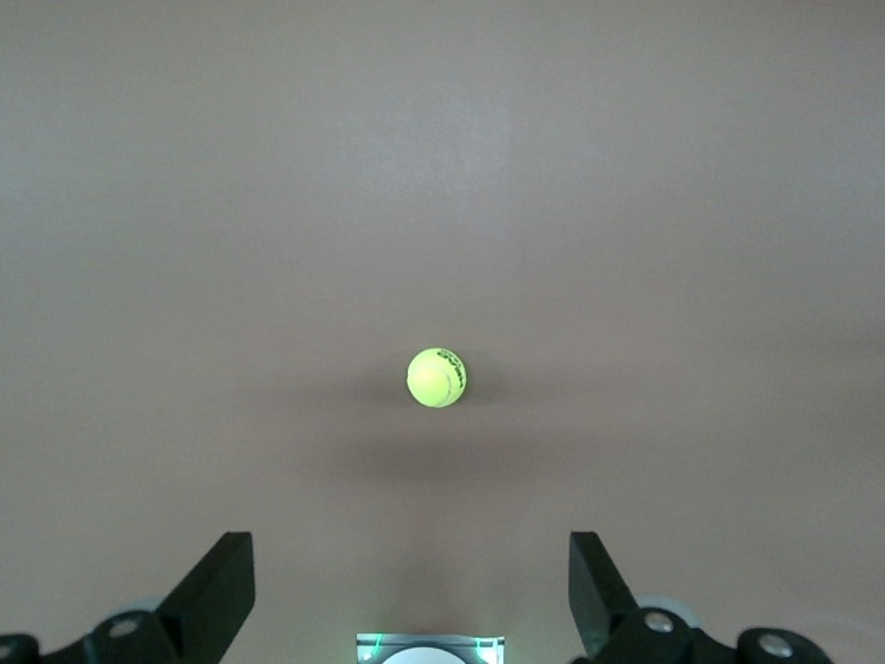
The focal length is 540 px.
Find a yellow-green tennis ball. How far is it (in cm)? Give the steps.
Position in the image: (437, 374)
Endpoints: (423, 351), (450, 404)
Span in pixels = √((450 − 423)² + (404 − 351)²) = 59 px
Real span ≈ 6.6 cm
Depth = focal length × real span ÷ span in pixels = 540 × 6.6 ÷ 59 = 60.4 cm
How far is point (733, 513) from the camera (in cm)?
66.0
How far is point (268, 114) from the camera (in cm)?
58.7
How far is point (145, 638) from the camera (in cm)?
10.1
